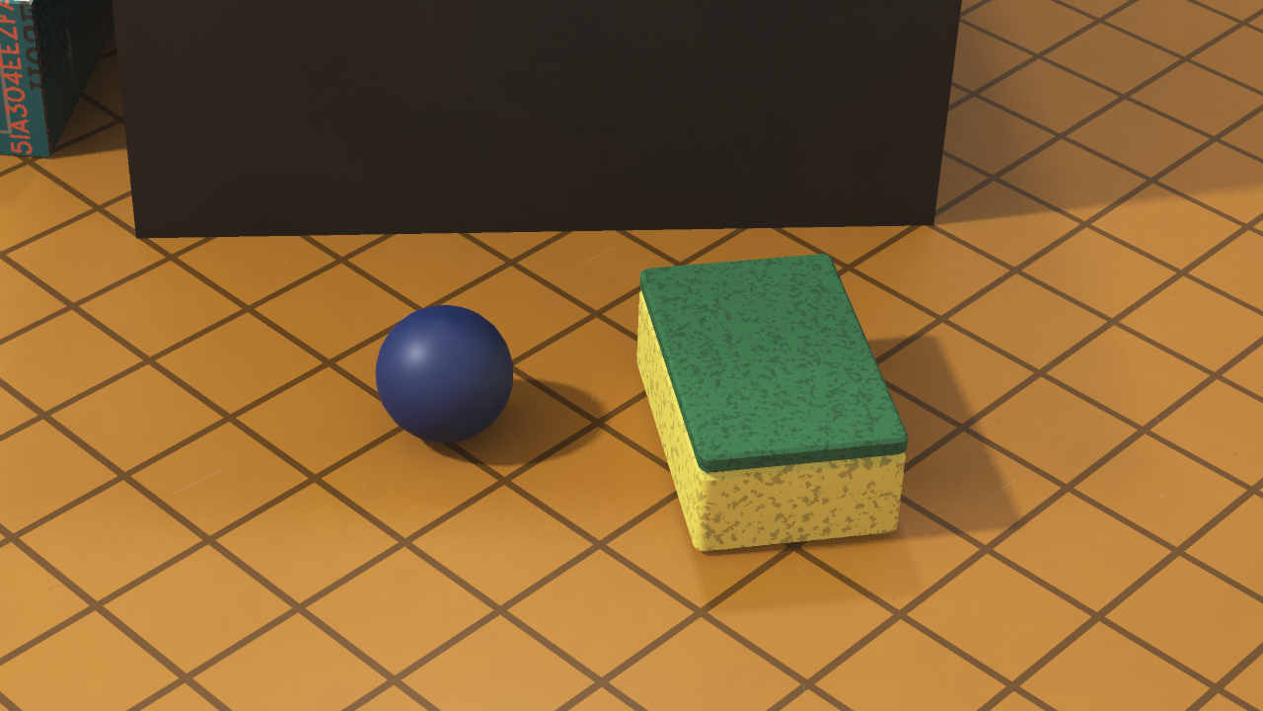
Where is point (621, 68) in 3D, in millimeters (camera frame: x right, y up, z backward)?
(-3, 89, -800)

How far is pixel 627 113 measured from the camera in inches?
31.88

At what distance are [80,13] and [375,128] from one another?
141 millimetres

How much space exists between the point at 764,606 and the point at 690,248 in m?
0.170

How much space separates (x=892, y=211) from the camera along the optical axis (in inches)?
33.10

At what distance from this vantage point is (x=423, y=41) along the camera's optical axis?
0.789 m

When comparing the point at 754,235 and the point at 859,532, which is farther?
the point at 754,235

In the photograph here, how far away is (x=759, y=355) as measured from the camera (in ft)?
2.385

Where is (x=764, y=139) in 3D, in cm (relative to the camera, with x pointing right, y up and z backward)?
(4.2, 6.9, -82.0)

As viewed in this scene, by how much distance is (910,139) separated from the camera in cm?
82.4

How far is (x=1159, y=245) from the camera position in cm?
84.0

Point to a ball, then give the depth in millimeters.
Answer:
(444, 373), 721 millimeters

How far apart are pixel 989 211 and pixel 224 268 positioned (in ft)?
0.827

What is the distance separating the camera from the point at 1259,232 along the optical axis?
84.8cm

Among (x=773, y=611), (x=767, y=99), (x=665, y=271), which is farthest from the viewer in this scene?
(x=767, y=99)

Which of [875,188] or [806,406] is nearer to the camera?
[806,406]

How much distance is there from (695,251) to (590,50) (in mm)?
77

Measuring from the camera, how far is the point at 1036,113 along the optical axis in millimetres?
903
